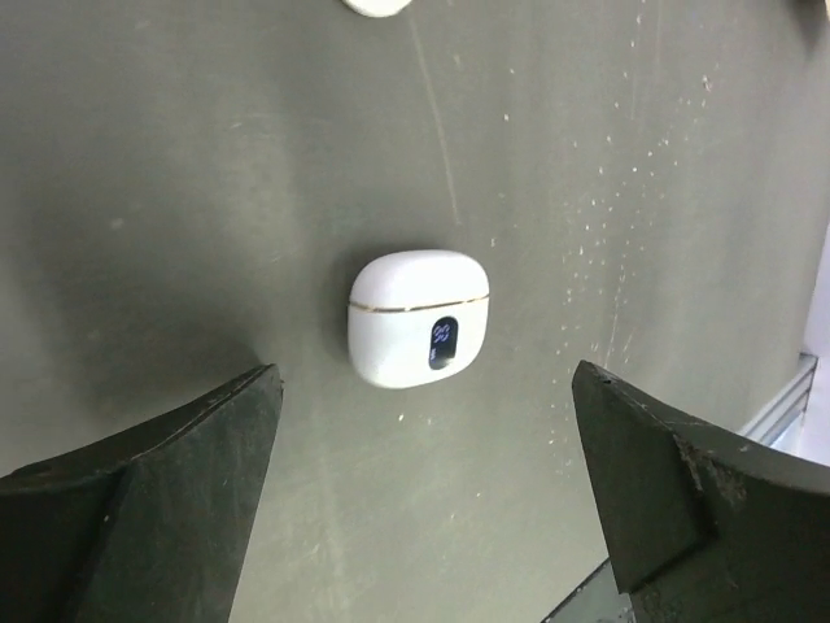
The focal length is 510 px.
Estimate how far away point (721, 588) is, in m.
0.075
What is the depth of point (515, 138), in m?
0.198
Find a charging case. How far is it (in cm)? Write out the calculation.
Location: (418, 318)
Edge pixels: (418, 251), (418, 386)
Apparent span = 386 − 251 = 135 px
Physical span ≈ 4.4 cm
Distance from the camera = focal length × physical span / apparent span = 510 × 4.4 / 135 = 16.6 cm
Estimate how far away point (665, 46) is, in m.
0.250
